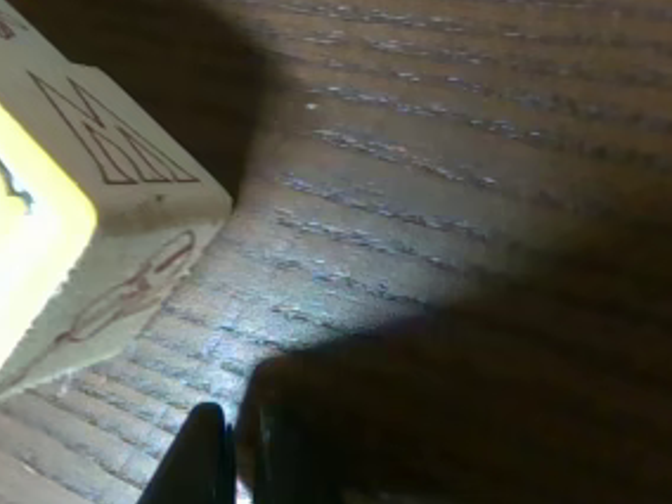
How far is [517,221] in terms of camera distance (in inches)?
3.48

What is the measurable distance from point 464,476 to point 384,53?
0.05m

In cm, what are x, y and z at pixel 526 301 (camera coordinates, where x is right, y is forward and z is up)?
(2.1, 8.9, -0.5)

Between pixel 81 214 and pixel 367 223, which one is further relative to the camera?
pixel 367 223

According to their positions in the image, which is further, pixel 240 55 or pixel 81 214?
pixel 240 55

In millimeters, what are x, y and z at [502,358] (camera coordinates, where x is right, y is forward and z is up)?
(18, 90, -12)

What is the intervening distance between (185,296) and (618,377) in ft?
0.17

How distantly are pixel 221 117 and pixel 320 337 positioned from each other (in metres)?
0.03

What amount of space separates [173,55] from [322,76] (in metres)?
0.02

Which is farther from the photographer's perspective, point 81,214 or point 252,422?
point 252,422

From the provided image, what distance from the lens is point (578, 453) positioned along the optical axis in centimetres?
8.9

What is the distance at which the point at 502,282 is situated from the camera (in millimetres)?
90

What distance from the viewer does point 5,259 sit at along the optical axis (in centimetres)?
7.4

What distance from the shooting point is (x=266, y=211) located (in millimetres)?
97

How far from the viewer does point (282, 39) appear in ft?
0.31

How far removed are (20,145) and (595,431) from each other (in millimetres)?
67

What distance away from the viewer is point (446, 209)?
0.09 metres

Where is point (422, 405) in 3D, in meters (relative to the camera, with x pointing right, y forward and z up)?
(0.010, 0.094, -0.018)

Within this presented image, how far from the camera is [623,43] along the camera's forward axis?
0.273 ft

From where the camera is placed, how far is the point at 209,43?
9.8 cm
